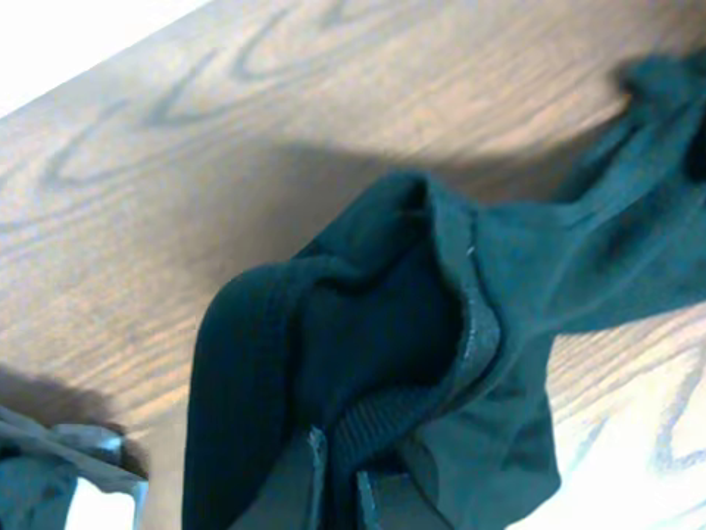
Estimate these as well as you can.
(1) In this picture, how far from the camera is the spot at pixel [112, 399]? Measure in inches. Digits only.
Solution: 14.7
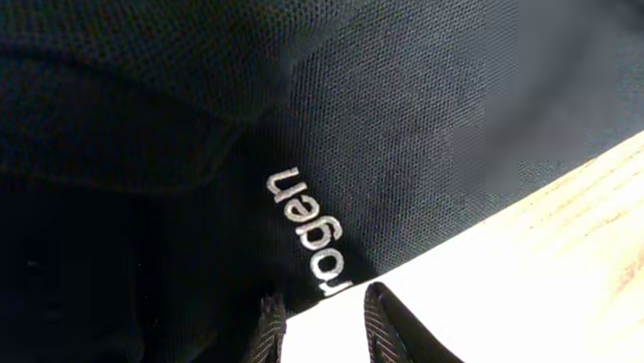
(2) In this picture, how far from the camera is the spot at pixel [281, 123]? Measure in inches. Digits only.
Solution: 3.2
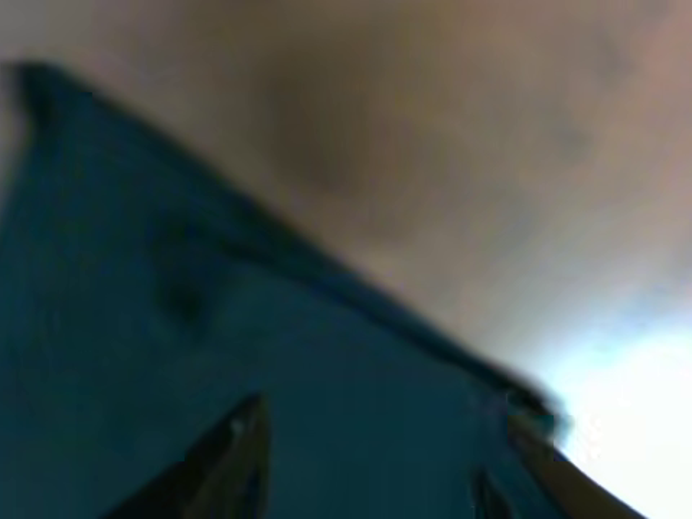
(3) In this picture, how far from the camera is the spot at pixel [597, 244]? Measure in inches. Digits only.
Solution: 6.4
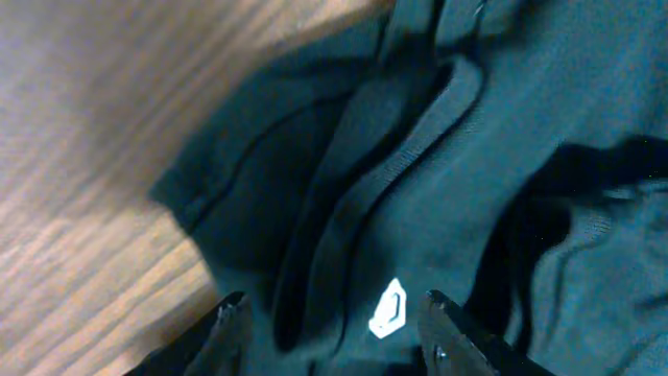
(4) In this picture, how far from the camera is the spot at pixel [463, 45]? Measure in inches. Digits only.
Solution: 4.6
